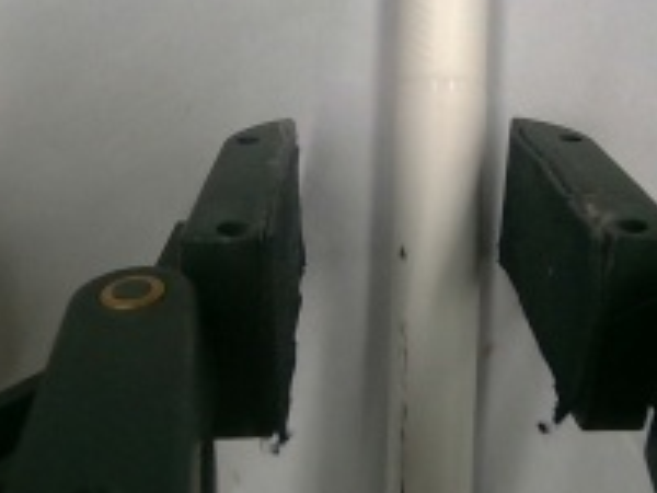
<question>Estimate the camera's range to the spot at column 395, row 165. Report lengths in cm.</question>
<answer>Around 9.9 cm</answer>
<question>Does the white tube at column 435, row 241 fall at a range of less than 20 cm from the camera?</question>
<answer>Yes</answer>
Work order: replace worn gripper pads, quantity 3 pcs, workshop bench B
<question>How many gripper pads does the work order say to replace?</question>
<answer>The work order says to replace 3 pads.</answer>
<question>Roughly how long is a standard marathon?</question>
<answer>About 42 kilometres</answer>
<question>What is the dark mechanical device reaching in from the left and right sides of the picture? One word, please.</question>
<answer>Gripper</answer>
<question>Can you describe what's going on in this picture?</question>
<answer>Two dark gripper jaws are open on either side of a glossy, off-white cylindrical object that runs from the top of the picture to the bottom. The background is a plain pale grey surface. The jaws look worn, with ragged edges on their inner sides.</answer>
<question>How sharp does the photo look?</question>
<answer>Somewhat soft and grainy</answer>
